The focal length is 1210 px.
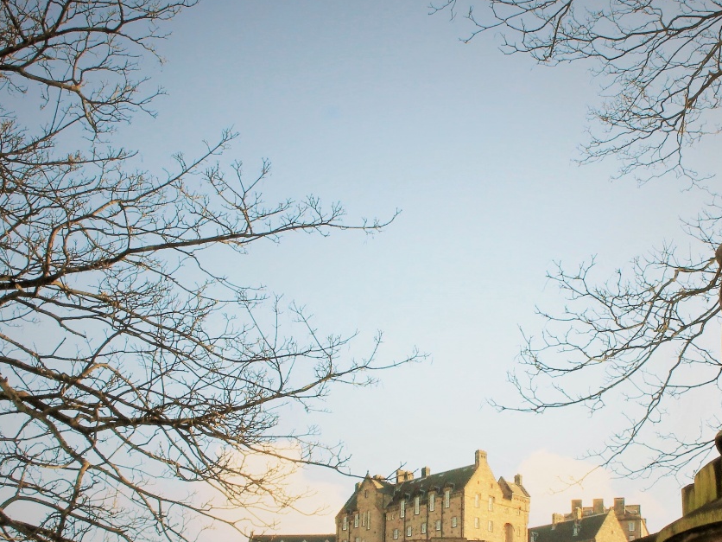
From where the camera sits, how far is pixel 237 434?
738 cm

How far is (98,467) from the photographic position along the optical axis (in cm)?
713

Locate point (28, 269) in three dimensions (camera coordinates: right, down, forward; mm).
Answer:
(-1944, 1, 7350)

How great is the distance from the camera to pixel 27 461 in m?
7.22

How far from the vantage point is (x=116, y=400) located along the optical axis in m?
7.28

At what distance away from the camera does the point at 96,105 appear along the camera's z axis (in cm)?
812

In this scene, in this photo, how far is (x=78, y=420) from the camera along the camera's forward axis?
720 cm

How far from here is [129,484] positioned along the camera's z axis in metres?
7.14

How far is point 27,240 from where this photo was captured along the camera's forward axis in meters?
7.38

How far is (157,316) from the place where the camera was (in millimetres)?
7663
